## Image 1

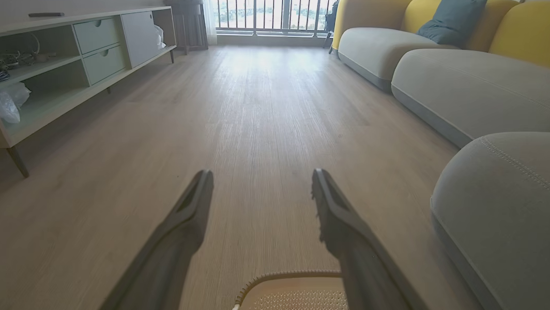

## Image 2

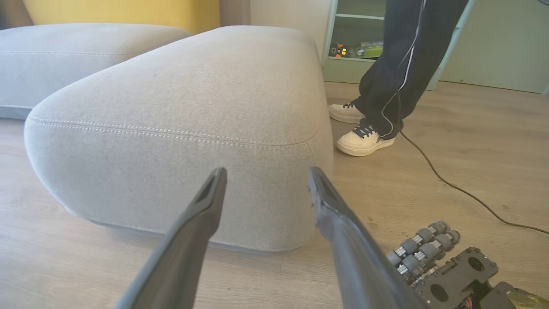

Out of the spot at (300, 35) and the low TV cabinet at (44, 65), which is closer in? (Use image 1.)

The low TV cabinet at (44, 65)

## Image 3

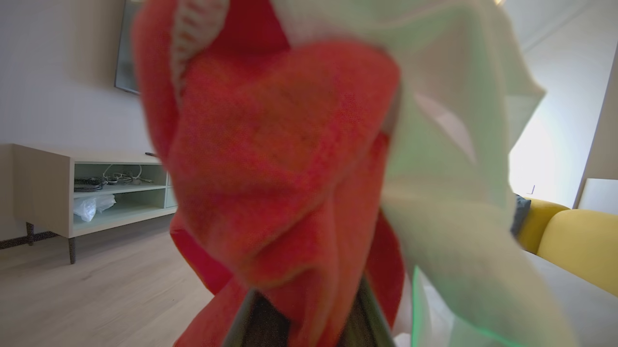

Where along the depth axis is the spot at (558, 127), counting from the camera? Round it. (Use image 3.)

1.7 meters

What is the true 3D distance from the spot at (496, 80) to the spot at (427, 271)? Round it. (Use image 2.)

2.3 meters

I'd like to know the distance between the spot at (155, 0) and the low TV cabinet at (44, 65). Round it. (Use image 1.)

2.2 meters

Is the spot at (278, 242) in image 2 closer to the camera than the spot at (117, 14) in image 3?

Yes

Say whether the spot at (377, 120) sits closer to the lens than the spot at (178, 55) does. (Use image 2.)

No

